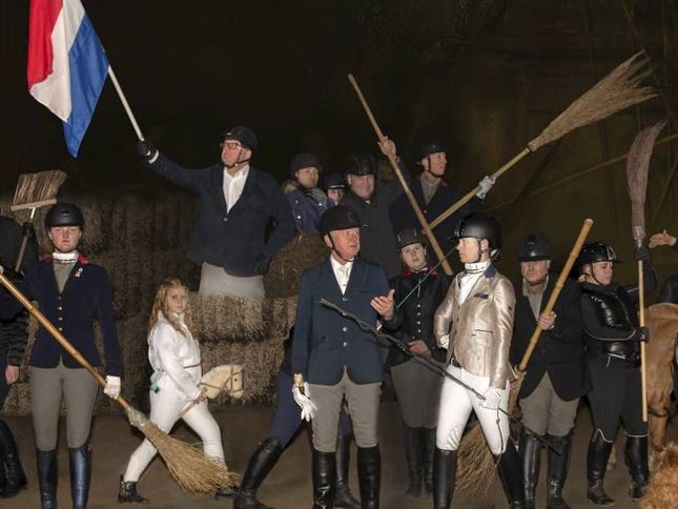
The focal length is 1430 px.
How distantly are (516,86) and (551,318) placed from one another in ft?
42.2

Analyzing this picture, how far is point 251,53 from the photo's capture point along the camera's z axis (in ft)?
64.9

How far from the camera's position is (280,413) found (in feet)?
27.8

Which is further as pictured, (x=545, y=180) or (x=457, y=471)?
(x=545, y=180)

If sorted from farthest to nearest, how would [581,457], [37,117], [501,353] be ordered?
[37,117] → [581,457] → [501,353]

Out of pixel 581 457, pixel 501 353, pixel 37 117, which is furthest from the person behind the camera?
pixel 37 117

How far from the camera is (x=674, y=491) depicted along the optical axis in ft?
26.6

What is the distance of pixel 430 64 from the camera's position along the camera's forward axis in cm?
2046

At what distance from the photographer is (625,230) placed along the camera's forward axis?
2054 cm

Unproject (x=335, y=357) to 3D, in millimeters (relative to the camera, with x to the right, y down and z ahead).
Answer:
(-18, 574, 8001)

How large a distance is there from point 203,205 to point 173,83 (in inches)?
375

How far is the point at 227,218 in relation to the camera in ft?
32.6

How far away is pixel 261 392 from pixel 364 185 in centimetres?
219

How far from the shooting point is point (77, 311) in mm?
8070

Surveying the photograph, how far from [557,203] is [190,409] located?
12.6 m

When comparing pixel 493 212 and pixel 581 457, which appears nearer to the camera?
pixel 581 457

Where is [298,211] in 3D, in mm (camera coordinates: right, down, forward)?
(-318, -330, 11049)

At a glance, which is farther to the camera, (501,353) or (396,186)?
(396,186)

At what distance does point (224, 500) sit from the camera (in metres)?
8.77

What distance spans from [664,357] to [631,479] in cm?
83

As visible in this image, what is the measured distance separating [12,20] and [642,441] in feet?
36.3

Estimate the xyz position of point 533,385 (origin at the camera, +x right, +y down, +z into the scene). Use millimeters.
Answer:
(1138, 766, 8366)

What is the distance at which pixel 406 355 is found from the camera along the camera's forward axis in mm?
8795
